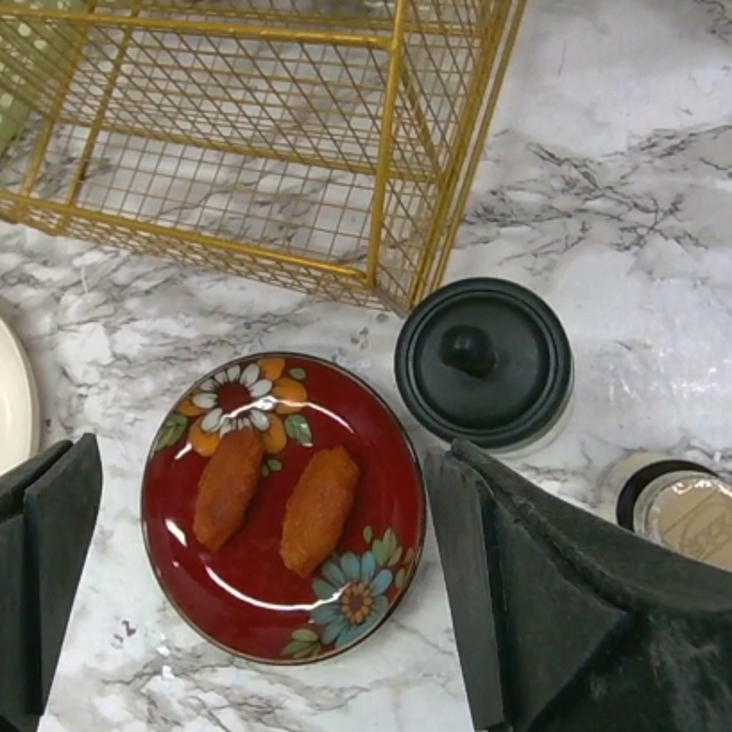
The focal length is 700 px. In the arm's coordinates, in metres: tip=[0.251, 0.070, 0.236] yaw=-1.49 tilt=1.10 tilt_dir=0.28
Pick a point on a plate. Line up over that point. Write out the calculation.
Plate: at (271, 616)
Spot straight below the gripper: (447, 478)
Error right in the picture ≈ -0.094 m
Error up in the picture ≈ -0.070 m
Picture right, in the arm's axes = (cos(yaw), sin(yaw)) = (cos(-1.49), sin(-1.49)) = (0.081, -0.997)
Picture up, in the arm's axes = (-sin(yaw), cos(yaw)) = (0.997, 0.081)
Move = error right * picture right + error up * picture up = -0.094 * (0.081, -0.997) + (-0.070) * (0.997, 0.081) = (-0.077, 0.088) m
New position = tip + move = (0.251, 0.070) + (-0.077, 0.088) = (0.174, 0.158) m
Length of the move = sqrt((-0.077)^2 + 0.088^2) = 0.117 m
Lined up before the move (within 0.02 m)? 0.117 >= 0.02, so no
